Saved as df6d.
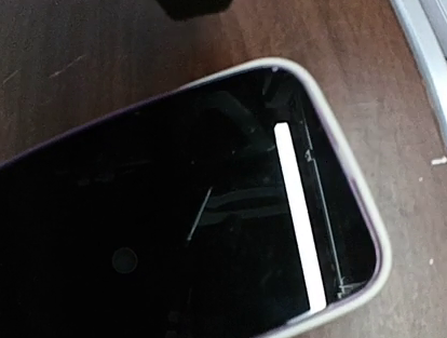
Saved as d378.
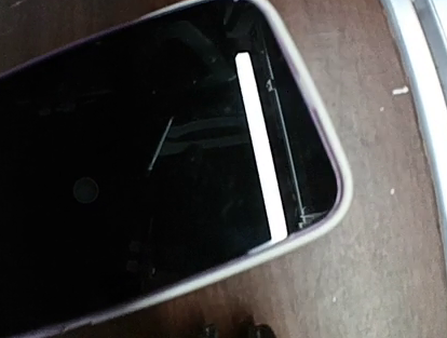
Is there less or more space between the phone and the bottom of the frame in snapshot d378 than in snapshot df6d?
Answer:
More.
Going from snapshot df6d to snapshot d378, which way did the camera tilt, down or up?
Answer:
Down.
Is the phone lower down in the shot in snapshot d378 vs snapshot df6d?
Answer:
No.
